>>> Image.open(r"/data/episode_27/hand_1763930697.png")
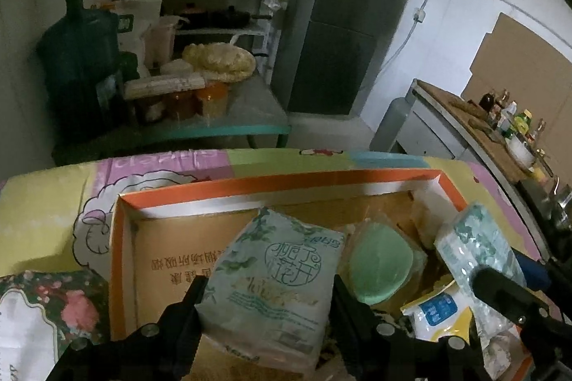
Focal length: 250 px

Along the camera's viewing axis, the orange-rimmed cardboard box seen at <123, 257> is 129 millimeters out.
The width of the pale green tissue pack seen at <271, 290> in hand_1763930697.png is 52 millimeters.
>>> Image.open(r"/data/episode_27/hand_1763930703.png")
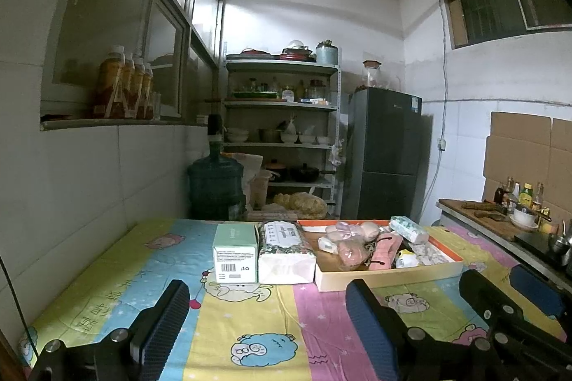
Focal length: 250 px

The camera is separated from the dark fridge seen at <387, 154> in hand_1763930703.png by 1960 millimeters.
